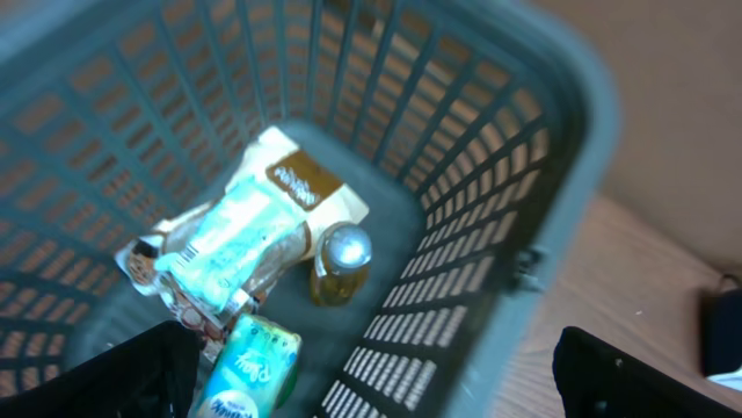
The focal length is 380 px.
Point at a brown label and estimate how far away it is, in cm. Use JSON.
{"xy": [297, 174], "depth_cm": 42.0}
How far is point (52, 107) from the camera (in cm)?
21.8
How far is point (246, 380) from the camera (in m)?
0.267
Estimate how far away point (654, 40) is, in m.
0.389
